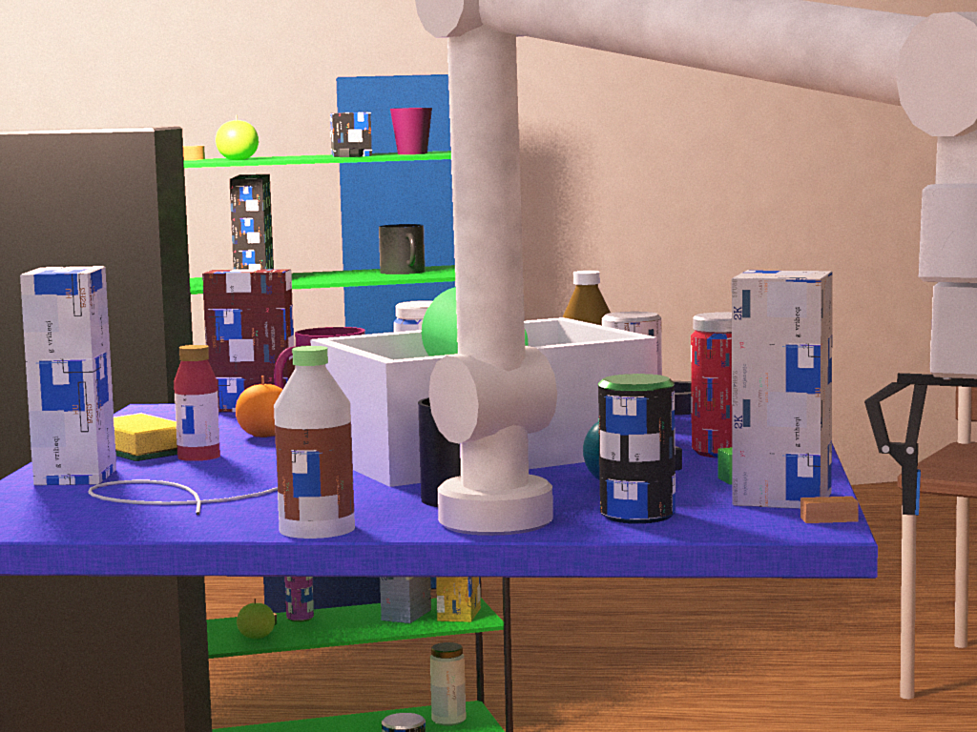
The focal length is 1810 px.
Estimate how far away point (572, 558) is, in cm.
150.6
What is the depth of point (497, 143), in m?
1.51
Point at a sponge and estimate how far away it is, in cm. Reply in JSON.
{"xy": [144, 437], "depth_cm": 188.9}
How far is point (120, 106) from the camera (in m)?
4.95
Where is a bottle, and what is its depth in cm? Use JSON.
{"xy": [197, 406], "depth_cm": 187.5}
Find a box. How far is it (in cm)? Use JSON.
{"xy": [781, 387], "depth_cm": 159.3}
